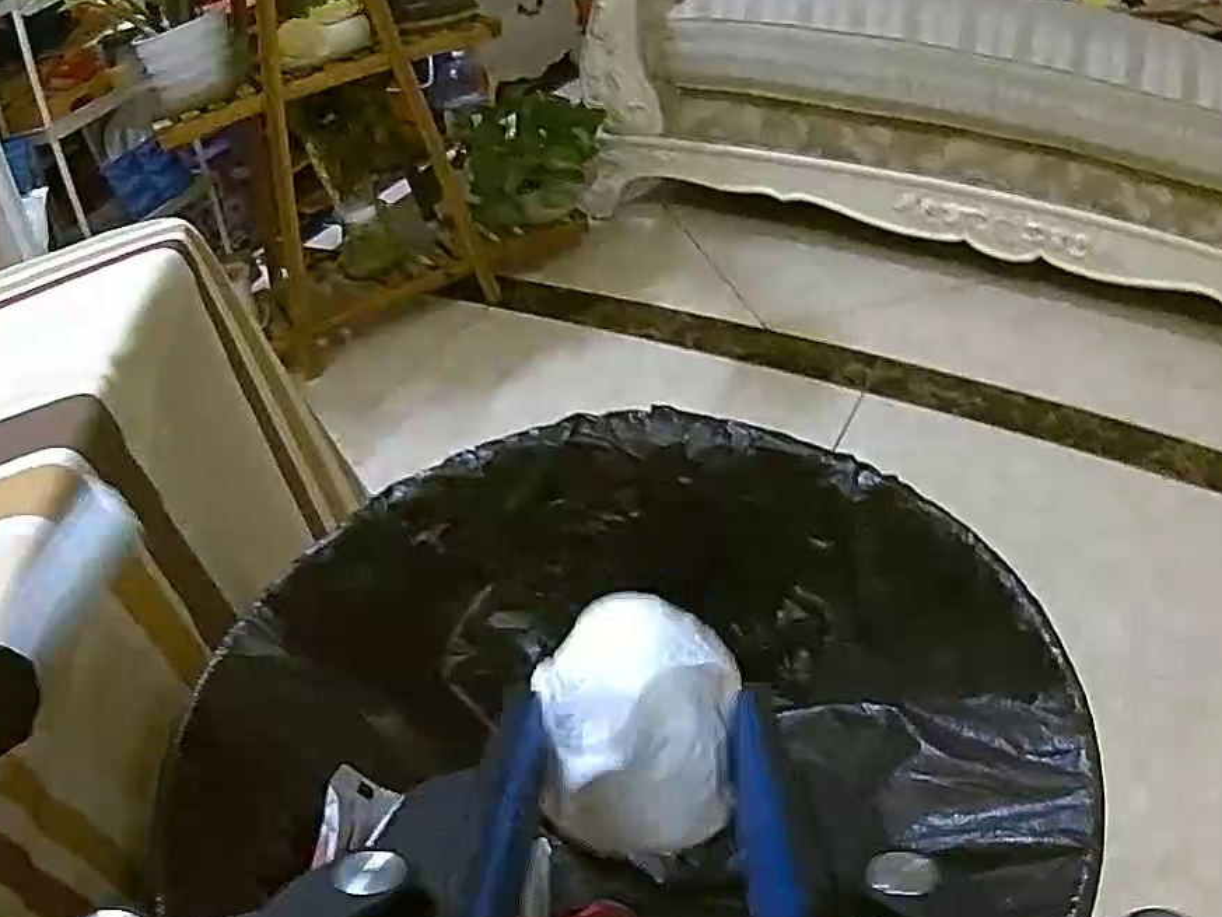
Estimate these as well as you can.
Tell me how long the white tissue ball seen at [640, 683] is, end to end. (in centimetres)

It measures roughly 3.7 centimetres.

